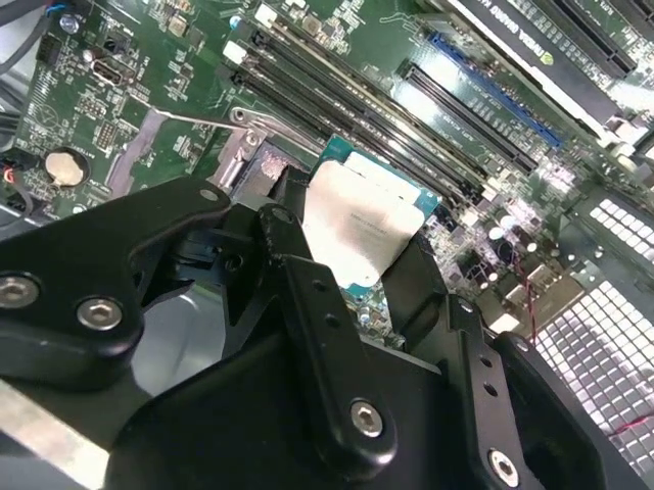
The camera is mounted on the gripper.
Along the viewing direction, how far away is point 649,351?
(a) 12.2 cm (b) 18.3 cm
Answer:
b
Along the viewing direction, how far away is point 648,292?
(a) 39.2 cm (b) 9.8 cm (c) 78.4 cm (d) 19.6 cm
Answer:
d
Along the viewing direction, how far away is point 392,28?
(a) 39.9 cm (b) 9.4 cm (c) 19.3 cm
Answer:
c
Along the viewing direction, how far away is point 82,204?
(a) 37.4 cm (b) 9.9 cm (c) 24.0 cm (d) 15.4 cm
Answer:
c
Along the viewing direction, how far away is point 319,91?
(a) 35.5 cm (b) 20.6 cm
Answer:
b
